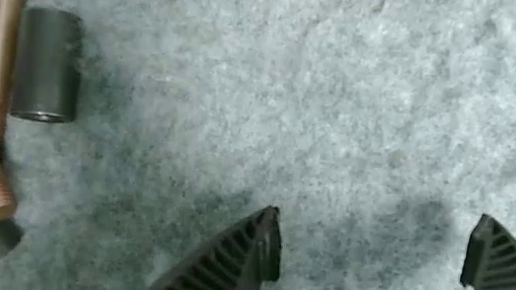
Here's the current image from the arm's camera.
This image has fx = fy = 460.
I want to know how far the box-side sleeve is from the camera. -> 14.2 centimeters.
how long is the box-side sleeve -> 3.5 centimeters.
